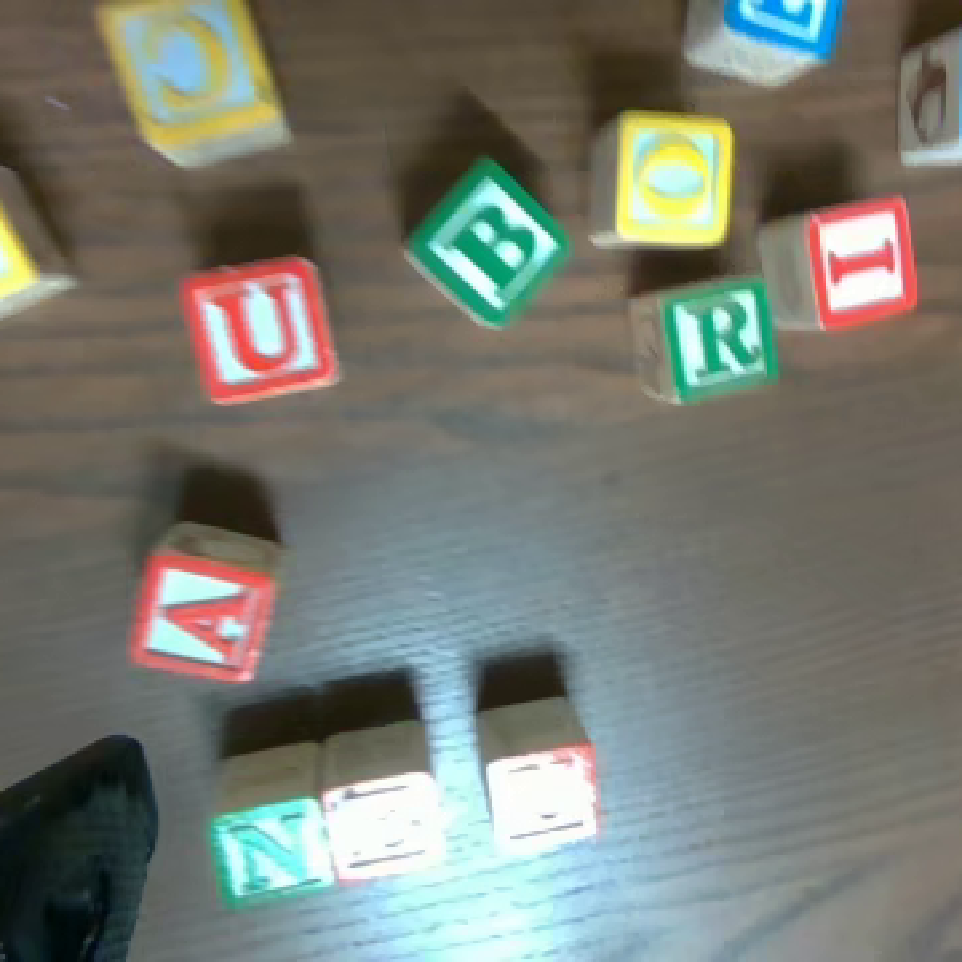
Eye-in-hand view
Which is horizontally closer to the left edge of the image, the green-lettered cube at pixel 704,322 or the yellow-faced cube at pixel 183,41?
the yellow-faced cube
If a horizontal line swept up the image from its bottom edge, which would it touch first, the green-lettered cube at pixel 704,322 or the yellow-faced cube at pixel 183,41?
the green-lettered cube
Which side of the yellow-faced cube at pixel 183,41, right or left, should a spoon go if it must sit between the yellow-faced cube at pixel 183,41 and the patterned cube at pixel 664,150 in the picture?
right
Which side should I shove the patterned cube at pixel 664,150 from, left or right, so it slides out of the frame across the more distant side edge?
right
